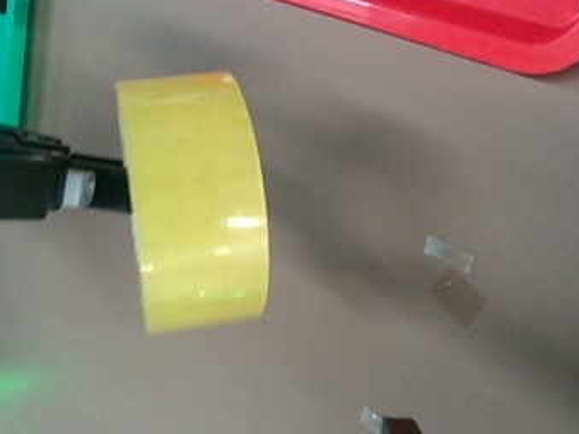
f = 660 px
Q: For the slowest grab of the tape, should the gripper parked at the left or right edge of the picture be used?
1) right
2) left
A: 1
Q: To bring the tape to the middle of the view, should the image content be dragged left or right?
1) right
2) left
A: 1
